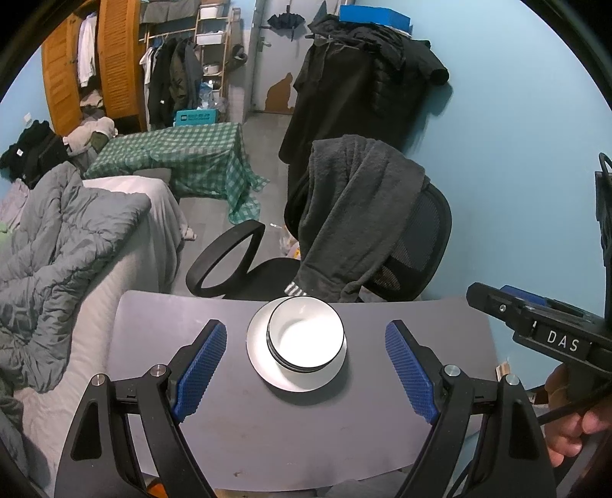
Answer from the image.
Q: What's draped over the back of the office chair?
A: A dark grey towel or blanket is draped over the chair's back.
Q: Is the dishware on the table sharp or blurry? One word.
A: Sharp
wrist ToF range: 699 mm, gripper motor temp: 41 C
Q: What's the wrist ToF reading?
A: 699 mm
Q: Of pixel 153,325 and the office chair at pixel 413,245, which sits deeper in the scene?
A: office chair at pixel 413,245
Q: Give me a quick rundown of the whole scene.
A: It's a cluttered bedroom seen from above a grey table, with white dishware between the gripper's blue-padded fingers. Behind the table there's a black office chair, with an unmade bed on the left and a wooden wardrobe further back. Clothes hang on a rack and on the light blue wall, and a hand is holding a device at the right edge.
